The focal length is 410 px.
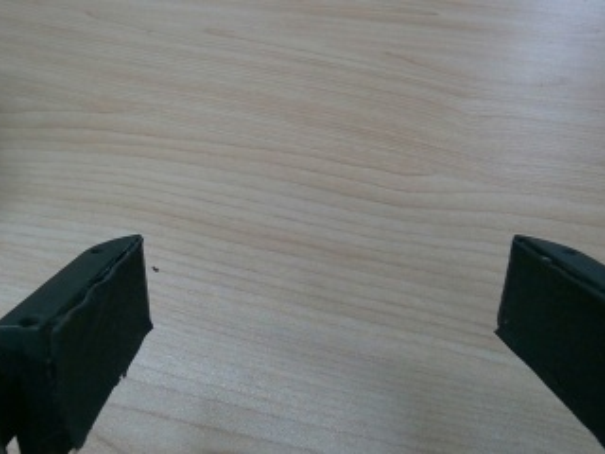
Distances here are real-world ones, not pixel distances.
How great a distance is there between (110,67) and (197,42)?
2.12 inches

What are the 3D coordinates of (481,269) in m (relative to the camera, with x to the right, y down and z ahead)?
(0.064, 0.015, 0.150)

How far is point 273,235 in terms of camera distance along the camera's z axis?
15.9 cm

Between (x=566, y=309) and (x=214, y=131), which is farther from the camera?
(x=214, y=131)

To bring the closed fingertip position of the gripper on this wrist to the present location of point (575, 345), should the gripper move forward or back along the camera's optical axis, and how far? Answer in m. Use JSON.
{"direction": "back", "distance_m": 0.037}

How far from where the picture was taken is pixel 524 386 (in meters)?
0.125

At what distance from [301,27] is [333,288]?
0.187 metres

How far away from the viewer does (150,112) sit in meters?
0.207

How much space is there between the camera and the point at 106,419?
0.385 feet

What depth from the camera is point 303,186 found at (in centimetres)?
17.5

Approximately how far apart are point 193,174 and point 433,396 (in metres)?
0.127

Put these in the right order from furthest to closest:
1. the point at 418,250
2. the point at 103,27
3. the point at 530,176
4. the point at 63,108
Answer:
the point at 103,27 → the point at 63,108 → the point at 530,176 → the point at 418,250

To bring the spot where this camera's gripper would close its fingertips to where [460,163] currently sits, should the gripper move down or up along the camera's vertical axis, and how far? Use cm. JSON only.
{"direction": "up", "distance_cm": 3.4}

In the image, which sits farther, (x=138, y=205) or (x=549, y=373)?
(x=138, y=205)

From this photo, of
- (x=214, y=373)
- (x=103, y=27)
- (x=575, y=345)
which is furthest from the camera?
(x=103, y=27)

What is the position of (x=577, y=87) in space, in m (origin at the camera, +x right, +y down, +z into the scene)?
(0.144, -0.073, 0.220)

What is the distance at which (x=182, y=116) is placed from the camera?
20.5 cm

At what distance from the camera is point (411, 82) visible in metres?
0.223

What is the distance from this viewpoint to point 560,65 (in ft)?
0.766

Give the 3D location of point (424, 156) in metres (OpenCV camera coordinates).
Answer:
(0.055, -0.032, 0.188)

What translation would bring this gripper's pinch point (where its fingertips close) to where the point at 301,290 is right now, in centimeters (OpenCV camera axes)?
(-0.5, 1.6, 3.2)

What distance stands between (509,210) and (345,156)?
71 mm

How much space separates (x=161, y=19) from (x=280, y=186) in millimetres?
174

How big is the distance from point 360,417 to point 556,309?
6.4 centimetres

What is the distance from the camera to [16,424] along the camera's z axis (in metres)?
0.054

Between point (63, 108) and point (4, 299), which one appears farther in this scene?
point (63, 108)

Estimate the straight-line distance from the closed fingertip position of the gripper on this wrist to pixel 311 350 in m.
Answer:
0.038
